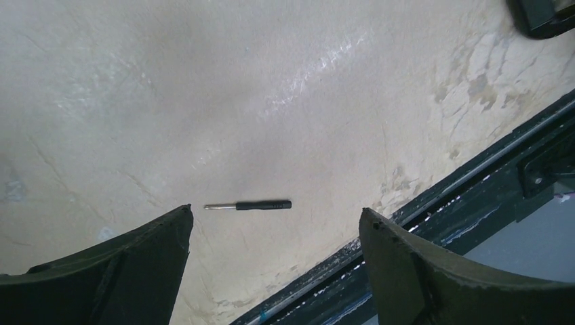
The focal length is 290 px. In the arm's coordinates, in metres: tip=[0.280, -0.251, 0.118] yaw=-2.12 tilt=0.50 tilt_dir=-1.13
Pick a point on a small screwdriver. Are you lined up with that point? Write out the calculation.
Small screwdriver: at (251, 205)
Spot straight below the gripper: (243, 142)
Gap right in the picture ≈ 0.004 m
Gap up in the picture ≈ -0.062 m
Picture right, in the arm's axes = (cos(yaw), sin(yaw)) = (cos(-2.12), sin(-2.12)) = (-0.522, -0.853)
Picture up, in the arm's axes = (-sin(yaw), cos(yaw)) = (0.853, -0.522)
Move = gap right × picture right + gap up × picture up = 0.004 × (-0.522, -0.853) + (-0.062) × (0.853, -0.522) = (-0.055, 0.029) m
Target = tip + move = (0.280, -0.251) + (-0.055, 0.029) = (0.225, -0.222) m
Distance to move = √((-0.055)² + 0.029²) = 0.062 m
Lined up (within 0.02 m)? 0.062 ≥ 0.02, so no
